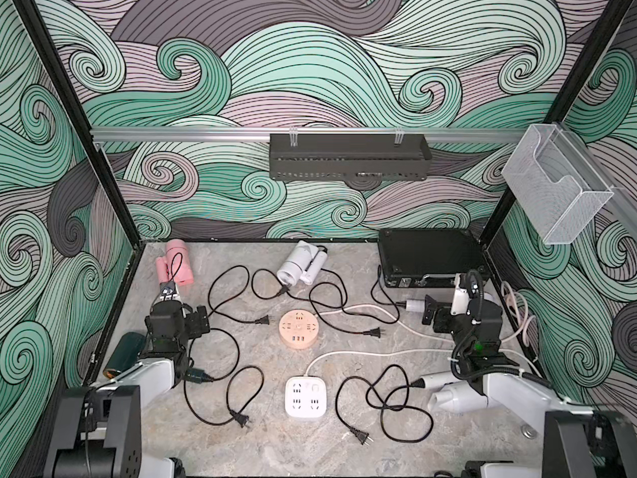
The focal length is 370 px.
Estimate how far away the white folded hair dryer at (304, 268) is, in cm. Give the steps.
Real size ≈ 12.2 cm
Edges: (285, 258), (322, 277)
Size in pixels = √((322 − 285)² + (277 − 258)²) = 42 px
Depth = focal length × real size / size in pixels = 370 × 12.2 / 42 = 107.5 cm
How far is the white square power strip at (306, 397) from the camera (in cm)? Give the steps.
Real size ≈ 10.1 cm
Edges: (284, 397), (327, 397)
Size in pixels = 327 − 284 = 43 px
Depth = focal length × real size / size in pixels = 370 × 10.1 / 43 = 86.9 cm
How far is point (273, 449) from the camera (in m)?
0.82
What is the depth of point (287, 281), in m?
1.09
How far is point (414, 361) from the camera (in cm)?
95.6
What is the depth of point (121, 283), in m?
1.19
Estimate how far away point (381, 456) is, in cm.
80.7
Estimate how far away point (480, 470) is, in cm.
65.1
